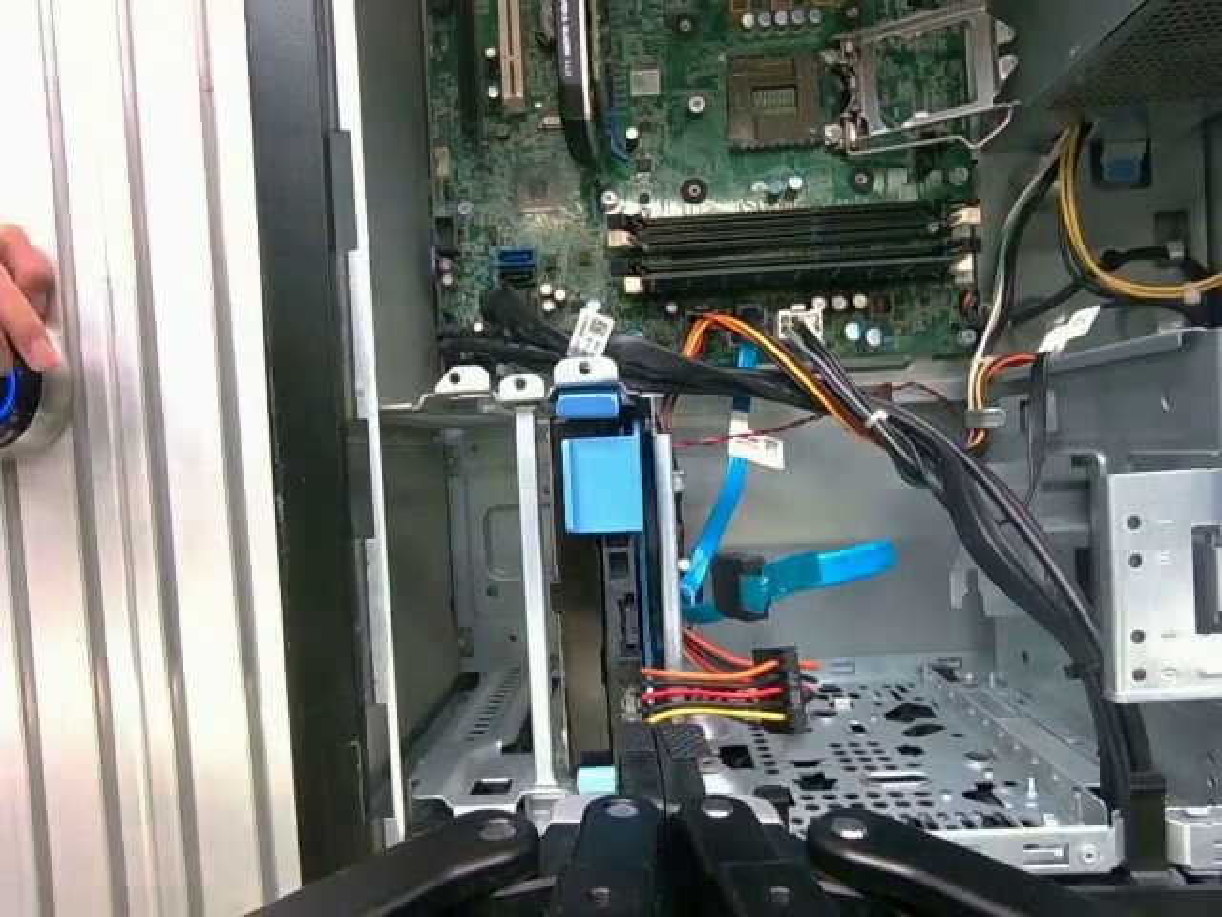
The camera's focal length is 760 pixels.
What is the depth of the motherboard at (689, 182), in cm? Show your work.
True size ≈ 24.3 cm
Opposite edges: (434, 182), (972, 182)
Size in the image = 972 - 434 = 538 px
Distance from the camera = focal length · true size / size in the image = 760 · 24.3 / 538 = 34.3 cm
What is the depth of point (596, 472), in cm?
20.7
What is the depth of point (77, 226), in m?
0.38
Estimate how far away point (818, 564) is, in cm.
23.8
